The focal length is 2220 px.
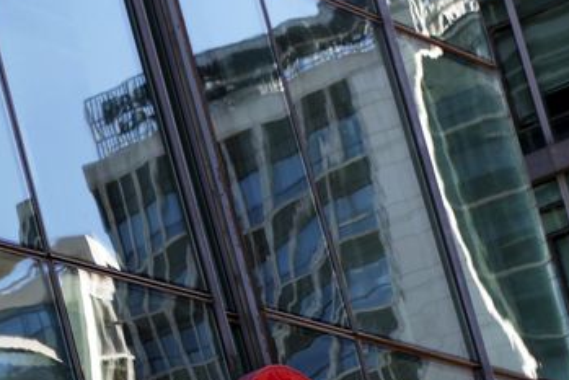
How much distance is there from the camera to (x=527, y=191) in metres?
25.8

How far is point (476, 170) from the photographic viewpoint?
24.9 metres

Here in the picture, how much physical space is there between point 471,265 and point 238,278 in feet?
16.2

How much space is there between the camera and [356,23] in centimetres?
2375

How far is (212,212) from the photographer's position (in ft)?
65.0

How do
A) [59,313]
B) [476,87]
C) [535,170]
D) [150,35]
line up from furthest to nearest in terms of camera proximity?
1. [535,170]
2. [476,87]
3. [150,35]
4. [59,313]

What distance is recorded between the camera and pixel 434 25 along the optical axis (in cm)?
2553

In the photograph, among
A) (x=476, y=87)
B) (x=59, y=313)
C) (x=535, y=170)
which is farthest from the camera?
(x=535, y=170)

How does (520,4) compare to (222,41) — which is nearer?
(222,41)

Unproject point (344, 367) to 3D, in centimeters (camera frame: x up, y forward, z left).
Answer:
(-168, 2095, -57)

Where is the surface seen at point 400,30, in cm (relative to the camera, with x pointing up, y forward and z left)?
(175, 2450, -126)

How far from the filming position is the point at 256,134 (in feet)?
68.8

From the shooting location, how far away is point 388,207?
2282 centimetres

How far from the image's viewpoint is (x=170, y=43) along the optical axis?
20114 mm

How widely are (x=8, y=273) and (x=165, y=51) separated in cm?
416

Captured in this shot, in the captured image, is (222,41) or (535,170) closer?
(222,41)

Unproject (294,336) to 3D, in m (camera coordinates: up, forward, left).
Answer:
(-1.34, 20.33, -0.09)

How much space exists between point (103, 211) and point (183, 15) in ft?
9.58

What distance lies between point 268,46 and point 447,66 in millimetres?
4168

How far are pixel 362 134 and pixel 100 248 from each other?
5526mm

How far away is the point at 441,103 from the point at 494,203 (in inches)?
50.4

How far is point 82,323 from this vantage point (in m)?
17.2

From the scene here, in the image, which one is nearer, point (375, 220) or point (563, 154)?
point (375, 220)
